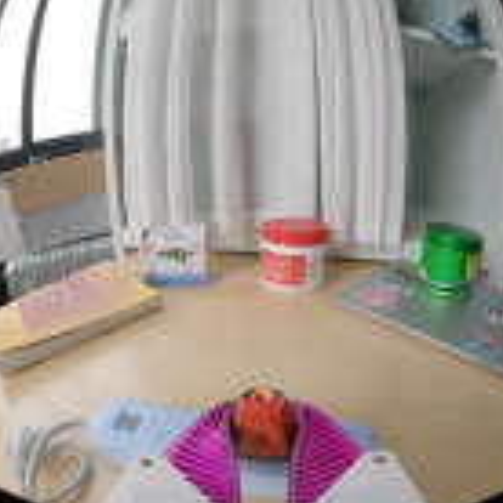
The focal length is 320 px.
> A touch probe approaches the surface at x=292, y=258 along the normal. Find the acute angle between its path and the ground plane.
around 1°
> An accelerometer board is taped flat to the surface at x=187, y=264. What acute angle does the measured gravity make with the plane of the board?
around 7°
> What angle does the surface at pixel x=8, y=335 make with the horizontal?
around 6°
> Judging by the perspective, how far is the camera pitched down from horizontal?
around 18°
